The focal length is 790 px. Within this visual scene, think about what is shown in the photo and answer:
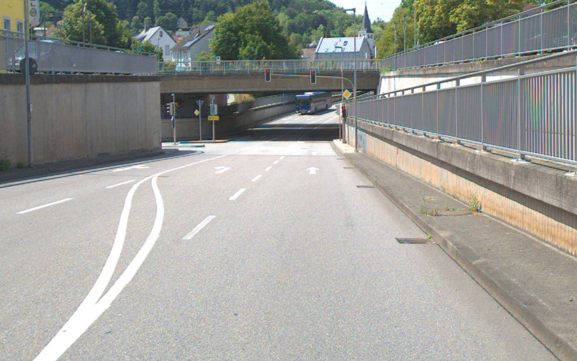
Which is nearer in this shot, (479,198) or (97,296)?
(97,296)

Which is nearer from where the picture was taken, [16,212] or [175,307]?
[175,307]

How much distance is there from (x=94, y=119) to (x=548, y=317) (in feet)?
104

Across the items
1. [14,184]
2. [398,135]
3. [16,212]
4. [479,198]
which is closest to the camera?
[479,198]

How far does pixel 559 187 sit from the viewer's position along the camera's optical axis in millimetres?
8724

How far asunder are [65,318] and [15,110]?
69.7ft

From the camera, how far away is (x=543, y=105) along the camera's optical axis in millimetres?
9804

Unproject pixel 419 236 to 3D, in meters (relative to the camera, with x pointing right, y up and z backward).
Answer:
(1.89, -0.77, -11.39)

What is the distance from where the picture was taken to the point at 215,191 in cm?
1896

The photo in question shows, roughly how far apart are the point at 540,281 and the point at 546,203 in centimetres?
252

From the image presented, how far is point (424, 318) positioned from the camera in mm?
6489

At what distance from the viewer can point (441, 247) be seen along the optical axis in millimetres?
10264

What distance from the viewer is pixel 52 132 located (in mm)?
30088

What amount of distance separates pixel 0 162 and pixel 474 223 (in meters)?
18.1

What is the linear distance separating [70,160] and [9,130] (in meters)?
6.47

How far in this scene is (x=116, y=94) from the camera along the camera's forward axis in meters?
39.7

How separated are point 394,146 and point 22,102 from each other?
1278 centimetres

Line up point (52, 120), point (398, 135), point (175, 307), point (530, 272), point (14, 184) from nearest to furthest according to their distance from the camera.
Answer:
point (175, 307) < point (530, 272) < point (14, 184) < point (398, 135) < point (52, 120)

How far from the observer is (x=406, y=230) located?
39.2 ft

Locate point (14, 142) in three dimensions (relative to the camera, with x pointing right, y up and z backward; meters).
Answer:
(-8.90, 1.21, -26.42)

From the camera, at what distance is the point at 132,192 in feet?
60.8

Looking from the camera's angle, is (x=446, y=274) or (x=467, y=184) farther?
(x=467, y=184)

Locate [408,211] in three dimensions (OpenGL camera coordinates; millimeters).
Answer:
(2195, -538, -14389)
